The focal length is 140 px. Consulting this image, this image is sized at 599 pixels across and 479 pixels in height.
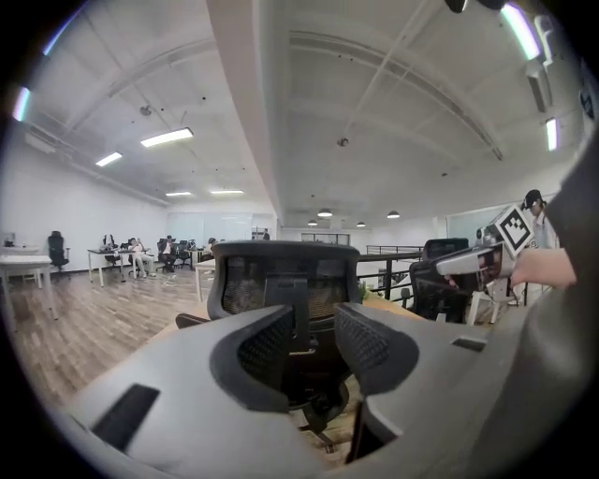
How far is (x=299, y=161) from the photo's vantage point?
3363mm

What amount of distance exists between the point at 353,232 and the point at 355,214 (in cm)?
70.8

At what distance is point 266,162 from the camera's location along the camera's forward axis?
64.46 inches

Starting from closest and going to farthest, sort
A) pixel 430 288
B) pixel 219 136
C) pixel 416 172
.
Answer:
pixel 430 288 → pixel 219 136 → pixel 416 172

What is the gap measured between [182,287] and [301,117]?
164.08 inches

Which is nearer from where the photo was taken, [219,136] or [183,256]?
[219,136]

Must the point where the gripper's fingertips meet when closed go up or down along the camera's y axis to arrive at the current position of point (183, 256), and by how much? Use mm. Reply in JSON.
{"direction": "down", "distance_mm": 667}

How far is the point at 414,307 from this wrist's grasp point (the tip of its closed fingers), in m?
1.196

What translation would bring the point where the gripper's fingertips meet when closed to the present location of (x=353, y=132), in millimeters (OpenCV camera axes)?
(954, -2124, 2239)

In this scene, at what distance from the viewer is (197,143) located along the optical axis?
2.513 metres

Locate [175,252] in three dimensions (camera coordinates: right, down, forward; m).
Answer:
(-4.313, 0.524, 3.733)

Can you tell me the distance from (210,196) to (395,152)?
19.484 ft

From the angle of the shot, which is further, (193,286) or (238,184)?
(238,184)

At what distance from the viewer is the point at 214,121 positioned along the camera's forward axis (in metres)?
2.015

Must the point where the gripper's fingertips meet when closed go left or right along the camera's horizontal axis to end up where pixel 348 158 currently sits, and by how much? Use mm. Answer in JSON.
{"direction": "right", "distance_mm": 1089}

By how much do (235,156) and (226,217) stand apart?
2.127 meters

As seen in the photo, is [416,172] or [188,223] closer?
[416,172]

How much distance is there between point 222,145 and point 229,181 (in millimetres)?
2084

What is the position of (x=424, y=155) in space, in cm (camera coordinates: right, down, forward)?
(296.2, -200.5, 258.1)

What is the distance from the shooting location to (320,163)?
341.8 centimetres

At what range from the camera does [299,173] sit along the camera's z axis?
12.565ft

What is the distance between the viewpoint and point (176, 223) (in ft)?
13.539

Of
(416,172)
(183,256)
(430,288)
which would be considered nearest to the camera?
(430,288)

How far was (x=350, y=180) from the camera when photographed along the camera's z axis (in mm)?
4061

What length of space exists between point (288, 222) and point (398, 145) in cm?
387.0

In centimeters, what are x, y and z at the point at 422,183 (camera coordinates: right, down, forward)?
(392.7, -176.1, 374.4)

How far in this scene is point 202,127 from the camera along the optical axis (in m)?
2.095
